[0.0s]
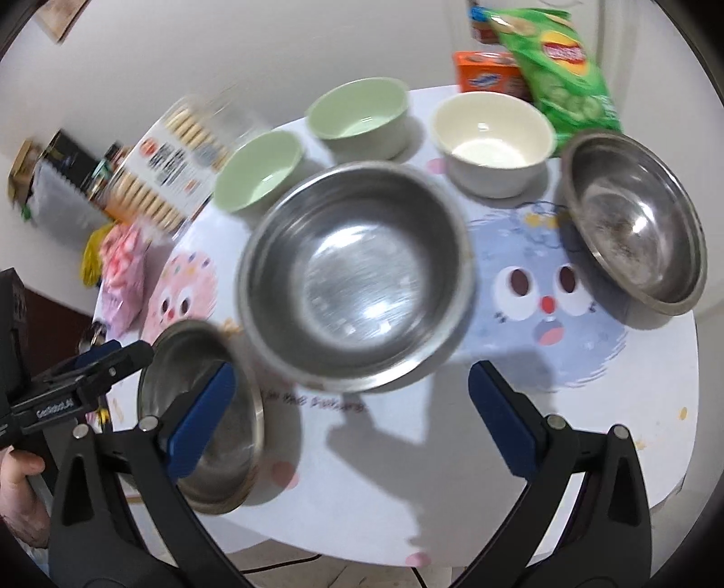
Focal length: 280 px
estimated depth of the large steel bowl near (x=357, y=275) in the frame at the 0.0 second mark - 24.9 centimetres
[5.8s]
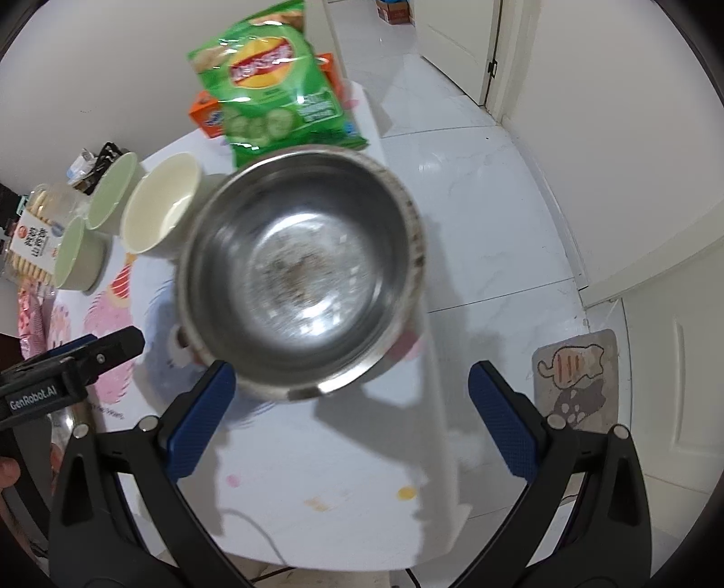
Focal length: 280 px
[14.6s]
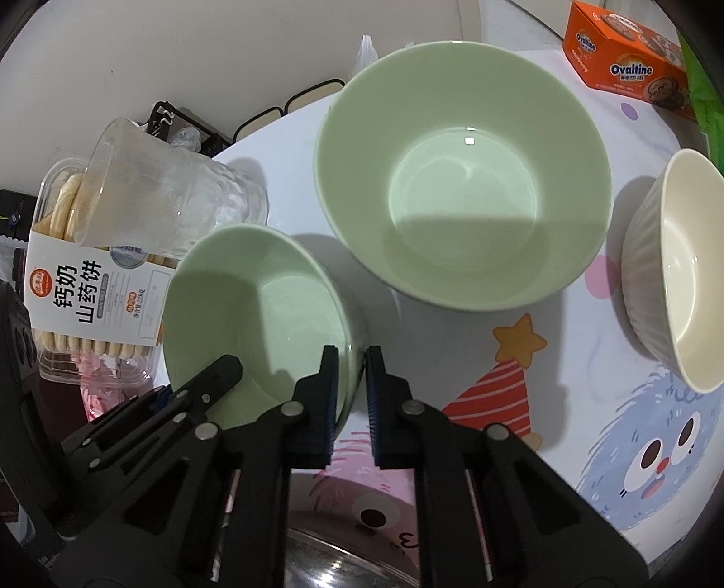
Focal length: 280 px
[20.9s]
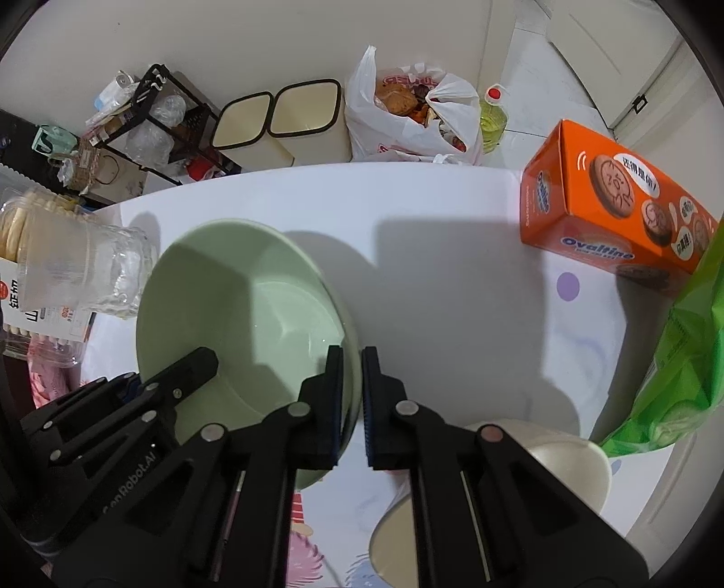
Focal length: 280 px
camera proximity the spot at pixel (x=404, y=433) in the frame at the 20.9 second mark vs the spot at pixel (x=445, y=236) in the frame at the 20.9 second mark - the spot at pixel (x=404, y=433) in the frame at the 20.9 second mark
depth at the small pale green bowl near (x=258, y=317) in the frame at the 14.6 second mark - 17.4 centimetres
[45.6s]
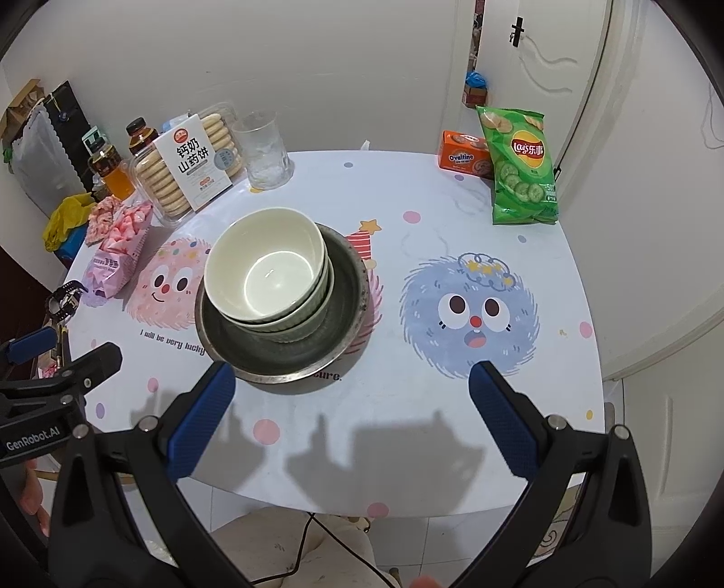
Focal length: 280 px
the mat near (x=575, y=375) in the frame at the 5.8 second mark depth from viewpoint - 72.1 centimetres
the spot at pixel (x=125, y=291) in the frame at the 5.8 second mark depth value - 27.1 centimetres
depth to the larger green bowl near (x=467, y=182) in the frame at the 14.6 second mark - 13.9 centimetres
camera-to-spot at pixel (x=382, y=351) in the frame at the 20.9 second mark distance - 14.5 centimetres
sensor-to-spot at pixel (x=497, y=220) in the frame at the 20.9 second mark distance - 13.5 centimetres
